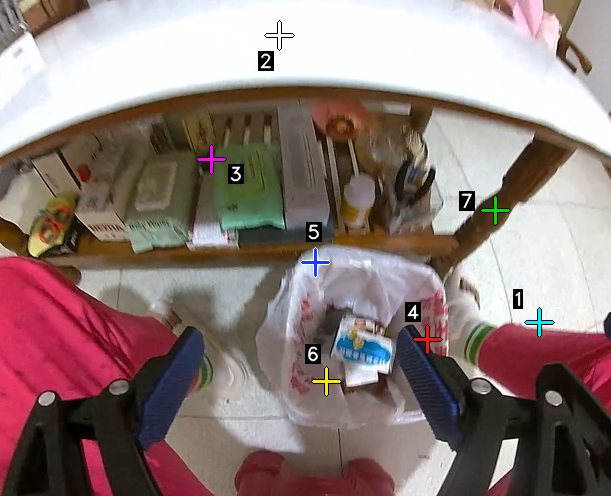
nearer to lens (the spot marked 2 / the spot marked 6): the spot marked 2
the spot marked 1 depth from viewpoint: 57.9 cm
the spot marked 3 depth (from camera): 48.8 cm
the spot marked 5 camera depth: 38.9 cm
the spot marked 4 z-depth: 38.7 cm
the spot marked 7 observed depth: 36.6 cm
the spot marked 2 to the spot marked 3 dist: 40.0 cm
